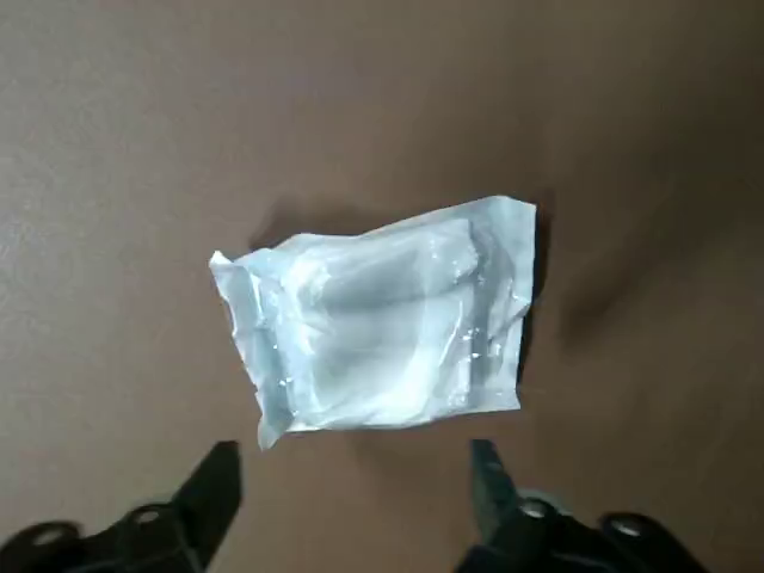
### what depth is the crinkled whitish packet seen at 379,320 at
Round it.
17 cm

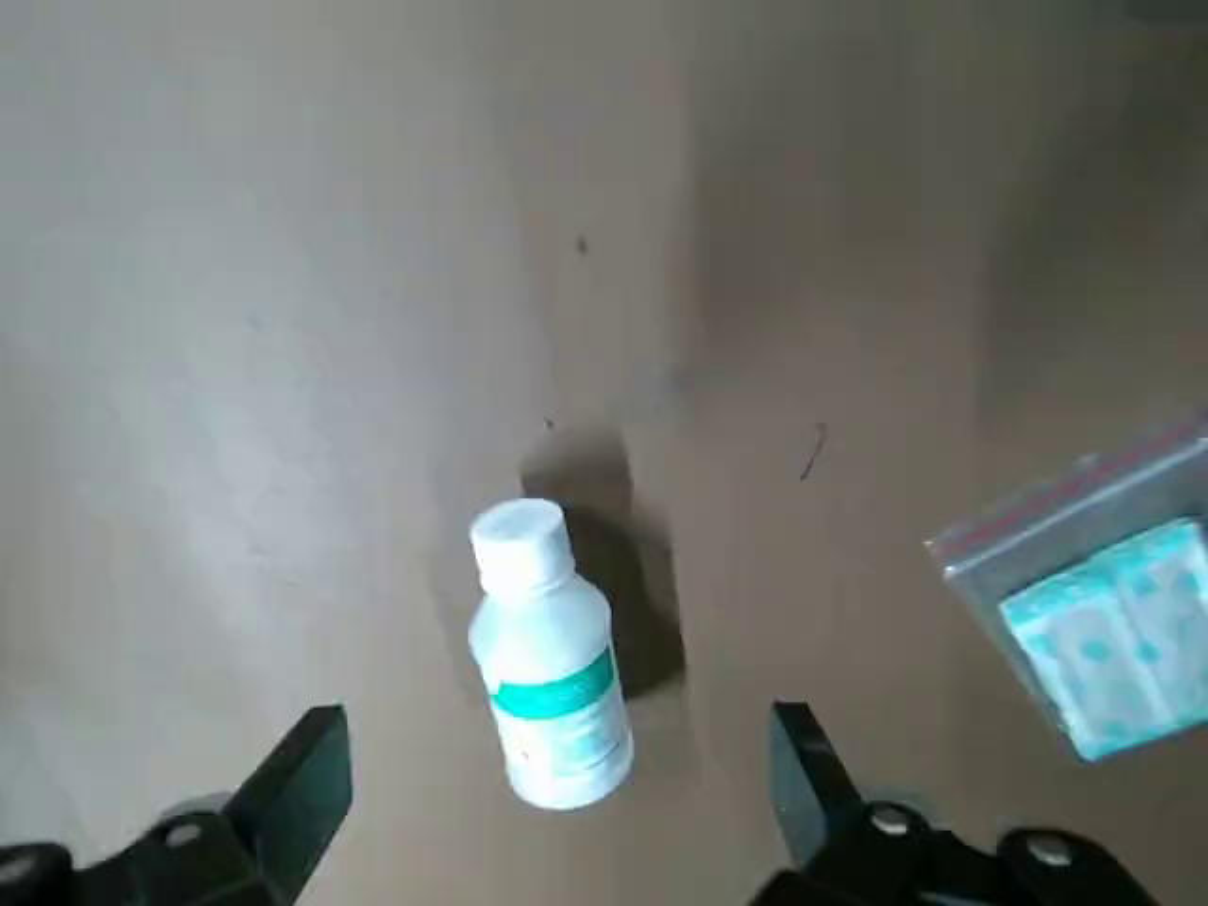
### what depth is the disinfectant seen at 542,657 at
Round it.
22 cm

